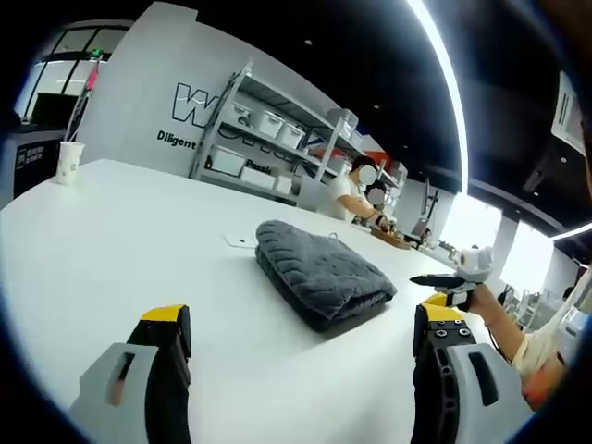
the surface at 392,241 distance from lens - 4 feet.
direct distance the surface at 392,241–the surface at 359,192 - 2 feet.
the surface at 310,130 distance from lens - 10 feet.
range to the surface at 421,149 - 12 feet.
